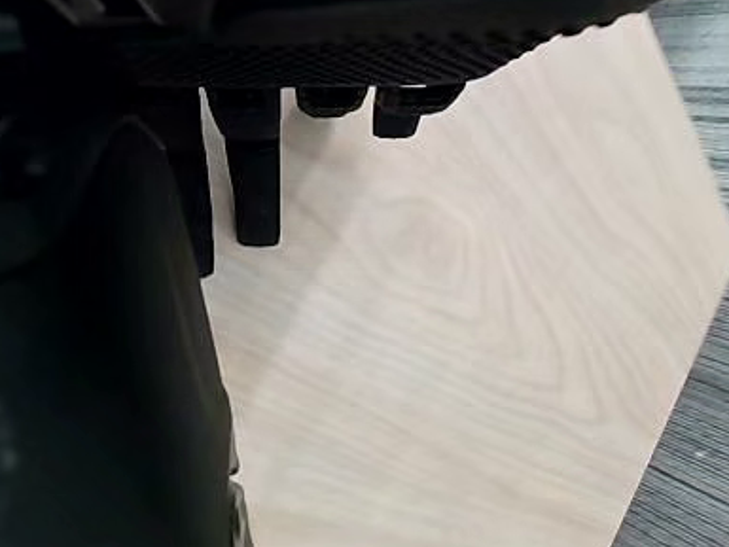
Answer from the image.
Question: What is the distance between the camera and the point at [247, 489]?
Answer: About 25.3 cm from the camera.

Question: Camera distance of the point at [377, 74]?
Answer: It's roughly 8.2 cm from the lens.

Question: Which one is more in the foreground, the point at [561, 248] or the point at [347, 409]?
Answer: Pretty sure it's the point at [347, 409].

